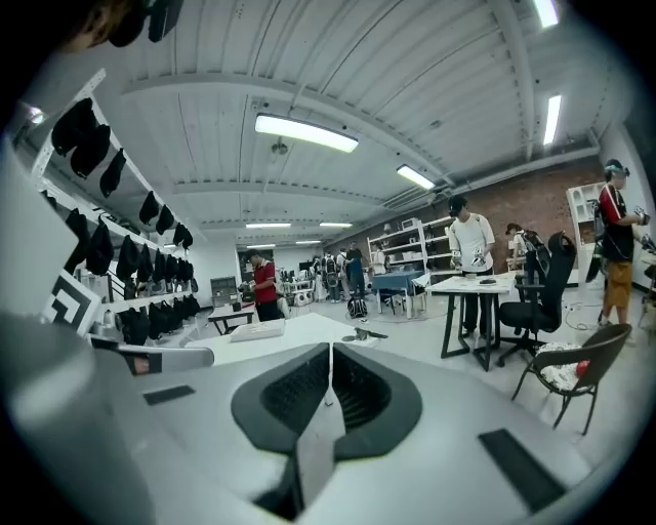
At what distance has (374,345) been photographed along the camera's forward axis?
1.740 feet

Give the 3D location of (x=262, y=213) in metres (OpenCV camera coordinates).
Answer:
(-1.935, -1.510, 4.076)

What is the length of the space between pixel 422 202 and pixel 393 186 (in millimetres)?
1152

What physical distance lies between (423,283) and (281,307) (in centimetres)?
232.9

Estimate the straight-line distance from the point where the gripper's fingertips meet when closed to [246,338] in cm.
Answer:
74.7

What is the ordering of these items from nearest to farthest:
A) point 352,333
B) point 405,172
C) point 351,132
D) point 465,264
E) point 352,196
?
point 352,333
point 465,264
point 351,132
point 405,172
point 352,196

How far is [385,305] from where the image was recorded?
3.519 m

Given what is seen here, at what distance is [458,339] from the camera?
1.409 metres

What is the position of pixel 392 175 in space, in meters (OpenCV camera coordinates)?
(1.356, -2.020, 3.021)

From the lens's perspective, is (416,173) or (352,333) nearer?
(352,333)

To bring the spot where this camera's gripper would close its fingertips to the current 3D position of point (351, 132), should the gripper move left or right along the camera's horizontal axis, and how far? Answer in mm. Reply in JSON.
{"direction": "right", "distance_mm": 291}

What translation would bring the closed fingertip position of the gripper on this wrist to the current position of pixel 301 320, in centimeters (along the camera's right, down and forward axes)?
(-17.2, 27.7, 81.0)

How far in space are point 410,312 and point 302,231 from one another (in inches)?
161.89

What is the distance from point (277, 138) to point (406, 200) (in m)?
3.603

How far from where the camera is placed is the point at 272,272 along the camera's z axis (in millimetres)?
2275

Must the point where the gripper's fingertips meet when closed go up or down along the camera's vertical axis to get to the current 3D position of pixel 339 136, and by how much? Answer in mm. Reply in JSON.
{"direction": "up", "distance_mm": 1535}

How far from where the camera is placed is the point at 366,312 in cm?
299.1

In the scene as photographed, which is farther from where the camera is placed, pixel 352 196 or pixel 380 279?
pixel 352 196

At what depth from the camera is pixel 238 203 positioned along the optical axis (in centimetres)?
320.0

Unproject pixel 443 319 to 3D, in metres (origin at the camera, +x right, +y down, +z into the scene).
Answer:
(1.794, 0.840, 2.089)

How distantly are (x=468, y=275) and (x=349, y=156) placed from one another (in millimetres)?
2501

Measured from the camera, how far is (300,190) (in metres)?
3.054

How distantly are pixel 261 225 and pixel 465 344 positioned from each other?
4571 mm

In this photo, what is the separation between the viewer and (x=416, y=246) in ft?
13.432

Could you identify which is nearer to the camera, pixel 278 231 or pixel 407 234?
pixel 407 234

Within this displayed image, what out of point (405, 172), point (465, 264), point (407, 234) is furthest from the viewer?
point (407, 234)

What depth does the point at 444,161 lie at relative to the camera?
2380mm
